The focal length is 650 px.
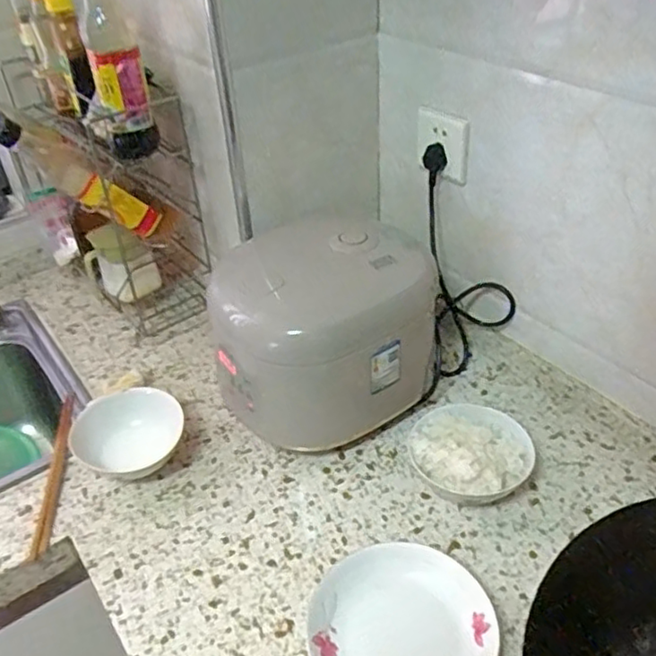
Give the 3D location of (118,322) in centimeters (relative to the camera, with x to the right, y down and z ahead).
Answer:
(-33.0, -0.9, 101.6)

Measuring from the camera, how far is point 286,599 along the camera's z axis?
0.649m

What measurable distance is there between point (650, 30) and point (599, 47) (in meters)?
0.051

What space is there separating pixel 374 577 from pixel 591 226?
44.2 centimetres

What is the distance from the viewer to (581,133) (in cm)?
67.5

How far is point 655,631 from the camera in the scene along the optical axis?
0.497 m

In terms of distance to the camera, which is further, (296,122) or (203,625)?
(296,122)

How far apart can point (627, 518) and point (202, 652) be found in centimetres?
40.4

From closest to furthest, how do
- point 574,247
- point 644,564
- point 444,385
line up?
point 644,564 → point 574,247 → point 444,385

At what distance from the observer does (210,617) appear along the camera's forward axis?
639mm

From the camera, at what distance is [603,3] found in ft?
1.931

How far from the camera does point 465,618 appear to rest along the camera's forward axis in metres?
0.602

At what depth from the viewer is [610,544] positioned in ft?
1.689

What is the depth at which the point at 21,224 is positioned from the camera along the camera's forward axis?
110.3 centimetres

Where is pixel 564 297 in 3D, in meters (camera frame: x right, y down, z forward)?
(0.287, -0.038, 0.784)

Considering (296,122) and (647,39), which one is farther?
(296,122)

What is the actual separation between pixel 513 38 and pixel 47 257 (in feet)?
2.744

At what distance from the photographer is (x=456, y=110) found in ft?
2.618

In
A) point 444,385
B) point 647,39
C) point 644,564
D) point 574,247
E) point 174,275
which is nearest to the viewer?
point 644,564

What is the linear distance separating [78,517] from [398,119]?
0.655 metres

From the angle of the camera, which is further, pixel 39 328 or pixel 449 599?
pixel 39 328

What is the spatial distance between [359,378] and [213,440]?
219 millimetres

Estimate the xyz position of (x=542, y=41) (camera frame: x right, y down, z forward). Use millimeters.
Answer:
(219, -293, 659)
